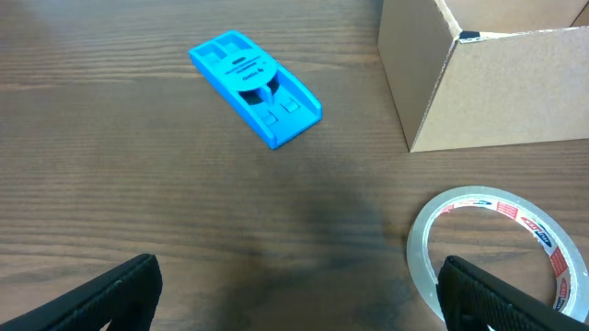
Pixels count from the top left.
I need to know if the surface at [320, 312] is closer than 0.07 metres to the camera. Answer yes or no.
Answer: no
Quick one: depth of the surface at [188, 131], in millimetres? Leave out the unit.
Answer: 257
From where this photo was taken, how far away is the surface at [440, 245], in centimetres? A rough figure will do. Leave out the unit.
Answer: 19
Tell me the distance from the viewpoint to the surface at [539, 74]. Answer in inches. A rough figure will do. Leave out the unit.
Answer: 7
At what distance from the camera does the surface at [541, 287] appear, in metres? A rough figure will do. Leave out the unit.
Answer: 0.17
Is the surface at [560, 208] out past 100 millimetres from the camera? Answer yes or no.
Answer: yes
